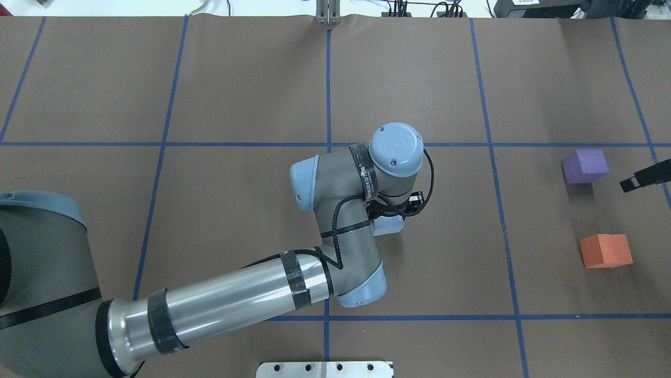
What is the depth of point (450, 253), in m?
0.809
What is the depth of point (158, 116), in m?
0.925
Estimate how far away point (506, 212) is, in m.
0.845
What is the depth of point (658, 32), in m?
1.030
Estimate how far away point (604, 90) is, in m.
0.970
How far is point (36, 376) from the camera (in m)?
0.404
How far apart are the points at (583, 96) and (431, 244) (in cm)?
58.1
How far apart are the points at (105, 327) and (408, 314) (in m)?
0.545
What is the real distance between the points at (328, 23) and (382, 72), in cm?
21.5
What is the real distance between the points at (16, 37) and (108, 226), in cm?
63.3
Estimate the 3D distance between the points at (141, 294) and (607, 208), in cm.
105.3
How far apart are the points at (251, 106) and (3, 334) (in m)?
0.669
